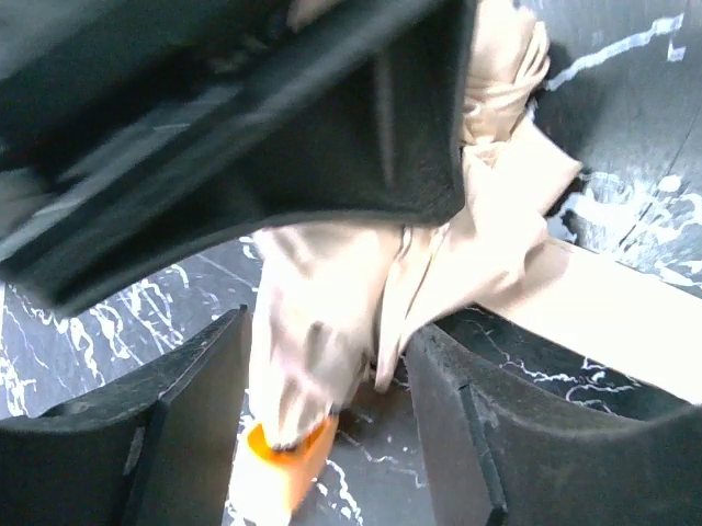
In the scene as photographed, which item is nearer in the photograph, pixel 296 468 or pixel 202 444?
pixel 202 444

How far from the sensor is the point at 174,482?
8.2cm

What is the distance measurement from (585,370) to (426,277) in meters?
0.06

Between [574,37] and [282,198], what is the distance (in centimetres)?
11.1

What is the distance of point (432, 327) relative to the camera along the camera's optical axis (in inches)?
5.22

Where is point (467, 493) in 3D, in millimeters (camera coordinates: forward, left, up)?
(86, -21, -42)

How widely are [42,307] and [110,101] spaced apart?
0.111ft

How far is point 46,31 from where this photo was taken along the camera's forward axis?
6.2cm

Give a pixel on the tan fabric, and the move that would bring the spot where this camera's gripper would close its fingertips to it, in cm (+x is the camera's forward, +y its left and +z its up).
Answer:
(319,318), offset (-0.8, 0.1, 0.3)

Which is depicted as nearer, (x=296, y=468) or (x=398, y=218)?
(x=398, y=218)

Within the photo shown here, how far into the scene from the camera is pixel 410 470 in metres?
0.18

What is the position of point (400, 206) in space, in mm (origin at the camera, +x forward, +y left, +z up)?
(125, -13, 15)

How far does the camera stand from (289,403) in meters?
0.15

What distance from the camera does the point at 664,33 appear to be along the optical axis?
5.22 inches

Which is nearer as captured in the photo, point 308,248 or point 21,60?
point 21,60

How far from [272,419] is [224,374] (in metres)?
0.04

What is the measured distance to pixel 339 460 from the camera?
204 millimetres

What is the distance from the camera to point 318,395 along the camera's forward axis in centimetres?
15.0
